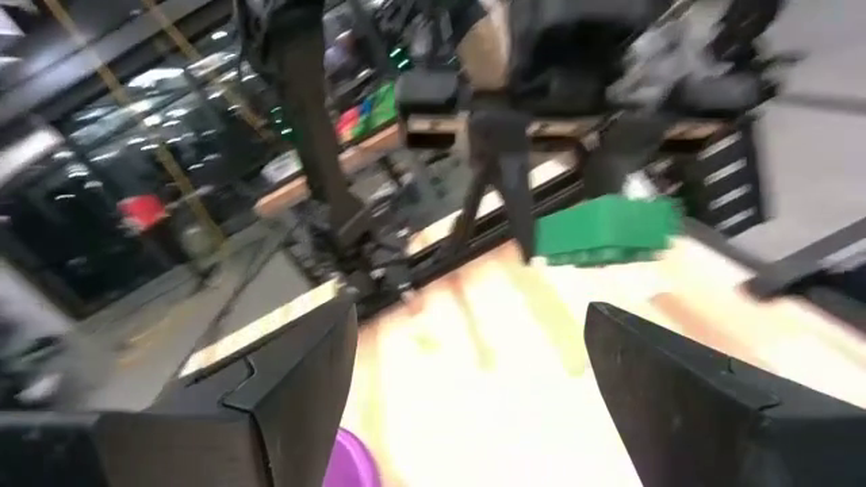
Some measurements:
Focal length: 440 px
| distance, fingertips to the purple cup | 0.165 meters |
